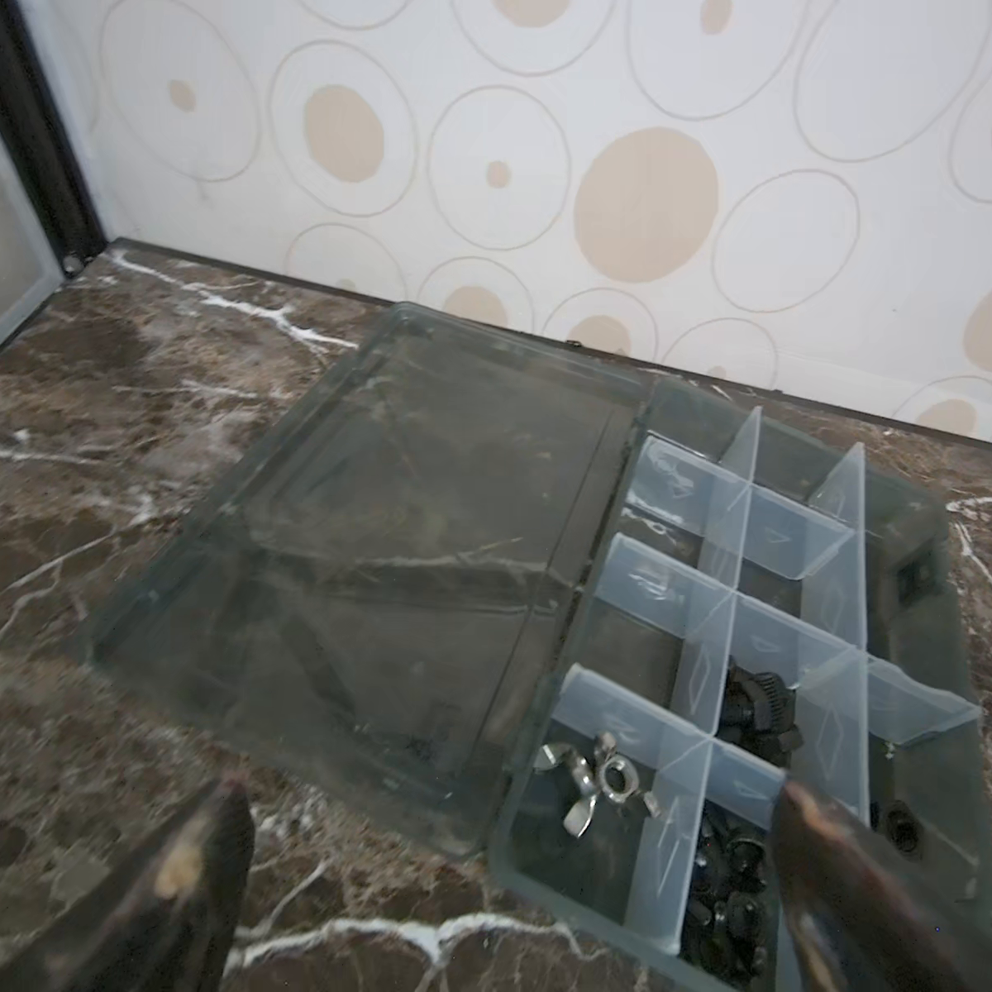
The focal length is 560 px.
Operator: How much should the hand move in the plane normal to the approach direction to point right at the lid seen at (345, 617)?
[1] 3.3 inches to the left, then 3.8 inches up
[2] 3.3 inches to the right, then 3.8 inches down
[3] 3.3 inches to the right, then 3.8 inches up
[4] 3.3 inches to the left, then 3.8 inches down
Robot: 4
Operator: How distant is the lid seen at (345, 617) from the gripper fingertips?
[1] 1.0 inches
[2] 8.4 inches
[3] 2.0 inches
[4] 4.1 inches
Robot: 2
